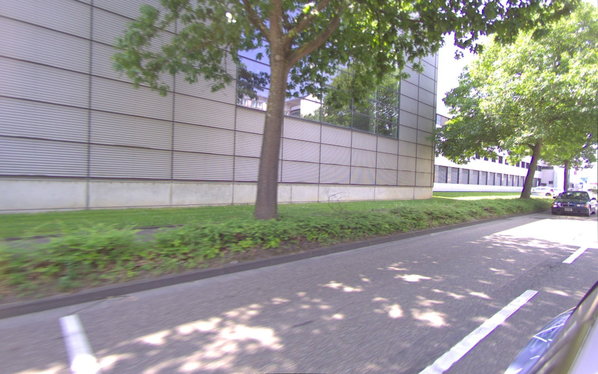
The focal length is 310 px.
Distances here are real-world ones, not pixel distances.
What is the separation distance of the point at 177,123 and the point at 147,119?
1118 mm

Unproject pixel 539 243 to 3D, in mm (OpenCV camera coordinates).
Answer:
(6424, 1520, 8110)

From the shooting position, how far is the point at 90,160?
1038cm

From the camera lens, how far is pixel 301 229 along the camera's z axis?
690 centimetres

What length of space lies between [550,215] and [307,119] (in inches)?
535

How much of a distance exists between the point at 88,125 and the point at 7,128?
201cm

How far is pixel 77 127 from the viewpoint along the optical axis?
10.1 m

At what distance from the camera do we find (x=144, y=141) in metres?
11.5

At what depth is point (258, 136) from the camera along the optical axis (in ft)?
48.1

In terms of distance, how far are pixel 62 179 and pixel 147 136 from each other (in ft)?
9.81

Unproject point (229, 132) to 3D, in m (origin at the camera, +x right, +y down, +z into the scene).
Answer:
(-2.91, -2.16, 13.77)

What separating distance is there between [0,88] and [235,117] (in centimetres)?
765

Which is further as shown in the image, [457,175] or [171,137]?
[457,175]

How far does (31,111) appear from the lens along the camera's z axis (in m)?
9.39

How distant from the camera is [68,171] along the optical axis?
9.98 meters

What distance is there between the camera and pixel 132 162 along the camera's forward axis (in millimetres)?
11230

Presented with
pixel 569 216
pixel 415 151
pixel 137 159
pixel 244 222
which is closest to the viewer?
pixel 244 222

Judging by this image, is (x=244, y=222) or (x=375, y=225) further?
(x=375, y=225)

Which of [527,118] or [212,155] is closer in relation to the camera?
[212,155]

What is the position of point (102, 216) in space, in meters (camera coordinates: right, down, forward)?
(-5.61, 0.92, 9.01)

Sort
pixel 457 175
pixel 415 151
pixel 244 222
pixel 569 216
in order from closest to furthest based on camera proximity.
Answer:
pixel 244 222 → pixel 569 216 → pixel 415 151 → pixel 457 175

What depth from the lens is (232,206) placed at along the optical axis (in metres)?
12.7

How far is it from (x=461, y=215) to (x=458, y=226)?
98 cm
